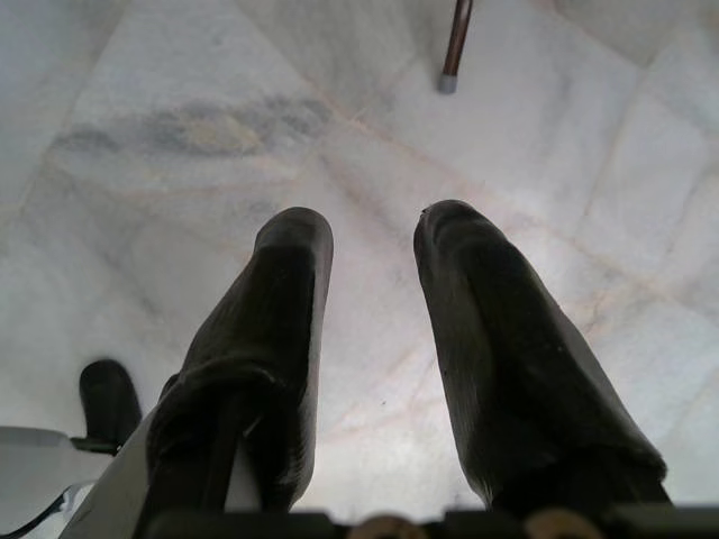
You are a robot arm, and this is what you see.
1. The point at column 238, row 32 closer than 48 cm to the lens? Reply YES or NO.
NO.
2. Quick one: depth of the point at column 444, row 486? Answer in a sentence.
Looking through the camera, the point at column 444, row 486 is about 68.0 cm away.
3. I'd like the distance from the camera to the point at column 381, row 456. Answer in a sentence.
The estimated depth of the point at column 381, row 456 from the camera is 66.9 cm.
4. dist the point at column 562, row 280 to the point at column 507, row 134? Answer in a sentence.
The segment joining the point at column 562, row 280 and the point at column 507, row 134 has a length of 23.8 cm.
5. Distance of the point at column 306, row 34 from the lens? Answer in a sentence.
From the viewpoint of this photo, the point at column 306, row 34 is 65.0 cm away.
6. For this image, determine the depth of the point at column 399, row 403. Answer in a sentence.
The picture puts the point at column 399, row 403 at a depth of 66.9 cm.
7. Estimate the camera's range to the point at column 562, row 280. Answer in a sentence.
In camera coordinates, the point at column 562, row 280 has a depth of 69.9 cm.
